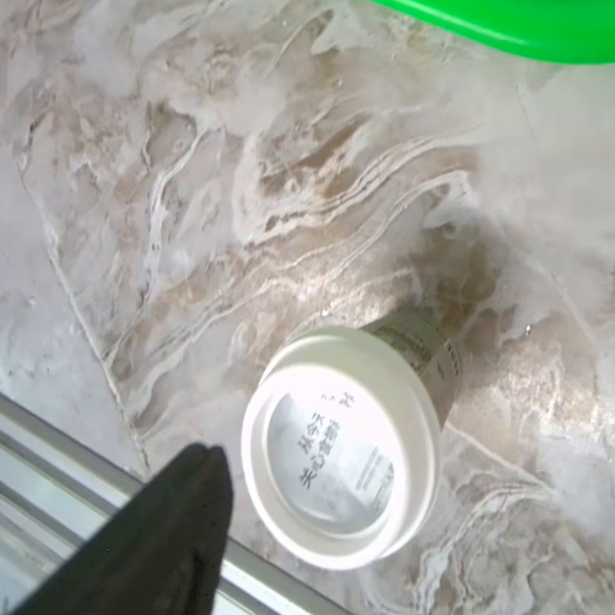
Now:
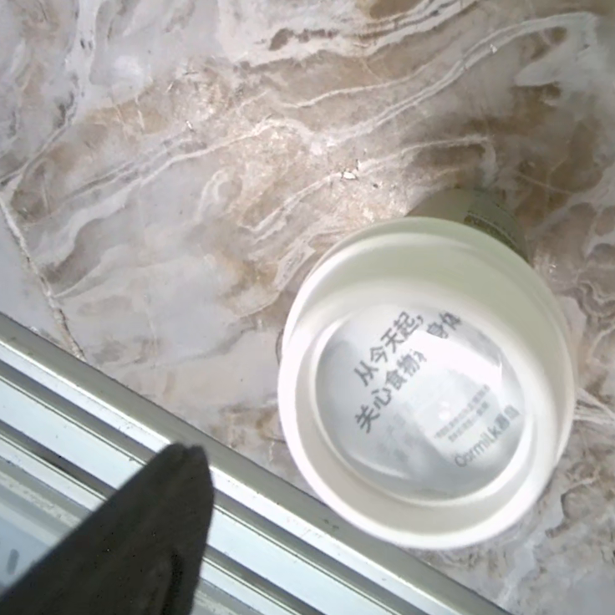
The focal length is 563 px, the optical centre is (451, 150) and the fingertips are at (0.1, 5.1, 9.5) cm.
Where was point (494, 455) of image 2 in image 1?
[385, 492]
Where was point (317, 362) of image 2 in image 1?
[266, 434]
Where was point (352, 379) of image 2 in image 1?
[296, 449]
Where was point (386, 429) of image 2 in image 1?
[321, 485]
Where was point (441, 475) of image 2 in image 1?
[359, 516]
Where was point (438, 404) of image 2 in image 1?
[353, 462]
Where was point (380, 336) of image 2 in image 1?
[311, 415]
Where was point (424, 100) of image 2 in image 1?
[366, 249]
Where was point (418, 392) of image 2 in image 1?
[340, 455]
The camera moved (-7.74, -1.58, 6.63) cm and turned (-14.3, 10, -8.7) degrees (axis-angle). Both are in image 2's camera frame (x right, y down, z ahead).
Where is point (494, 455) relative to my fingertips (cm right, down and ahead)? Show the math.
Match in image 1: (385, 492)
Lens distortion: small
Corrected for the turn = (385, 492) rotated by (14.3, -10, 8.7) degrees = (257, 312)
Parallax in x = 257 - 494 = -237 px
Pixels from centre = 257 - 451 = -194 px
Depth = (focal length * move right - pixels from centre * move ahead) / parallax = (563 * (-7.74) - (-194) * 6.63) / (-237) = (-4357.62 - (-1286.22)) / (-237) = -3071.4 / (-237) = 13.0 cm
Right of the camera: about 1.0 cm
Down from the camera: about 6.6 cm
From the fingertips = (right, down, depth) - fingertips = (1.0, 6.6, 13.0) - (0.1, 5.1, 9.5) = (0.9, 1.5, 3.5) cm
Between the fingers? no
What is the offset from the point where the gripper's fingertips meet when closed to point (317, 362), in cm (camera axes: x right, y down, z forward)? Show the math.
Match in image 1: (266, 434)
Lens distortion: small
Corrected for the turn = (266, 434) rotated by (14.3, -10, 8.7) degrees = (139, 252)
Parallax in x = 139 - 317 = -178 px
Pixels from centre = 139 - 451 = -312 px
Depth = (focal length * move right - pixels from centre * move ahead) / parallax = (563 * (-7.74) - (-312) * 6.63) / (-178) = (-4357.62 - (-2068.56)) / (-178) = -2289.06 / (-178) = 12.9 cm
Right of the camera: about -3.1 cm
Down from the camera: about 4.5 cm
From the fingertips = (right, down, depth) - fingertips = (-3.1, 4.5, 12.9) - (0.1, 5.1, 9.5) = (-3.2, -0.6, 3.4) cm
Between the fingers? no
